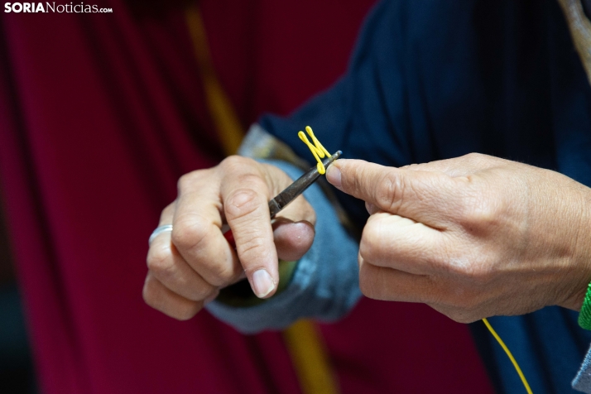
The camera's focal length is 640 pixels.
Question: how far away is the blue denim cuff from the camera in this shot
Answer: 33.6 cm or so.

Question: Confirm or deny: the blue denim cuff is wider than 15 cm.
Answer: no

